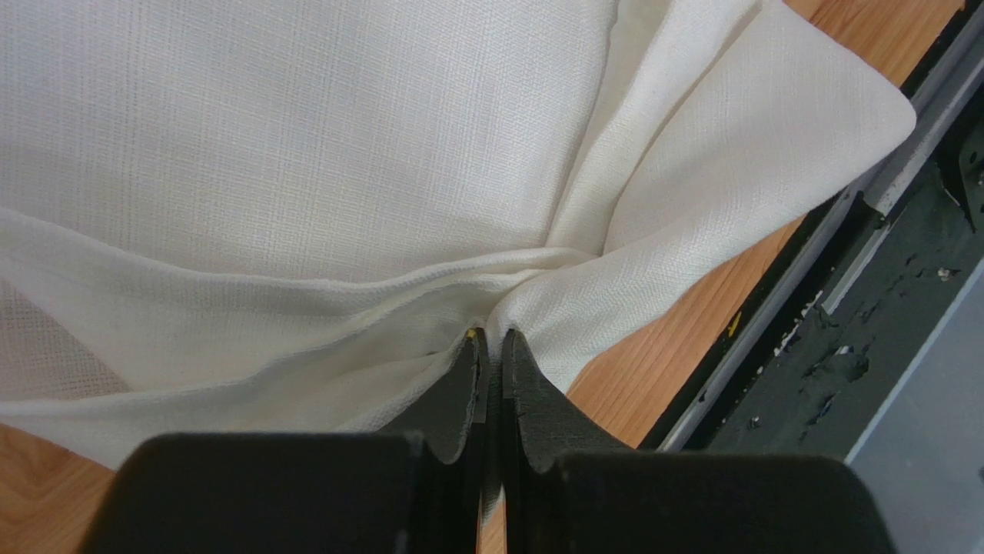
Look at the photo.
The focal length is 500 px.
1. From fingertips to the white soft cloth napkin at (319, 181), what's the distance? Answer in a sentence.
It measures 6.7 cm.
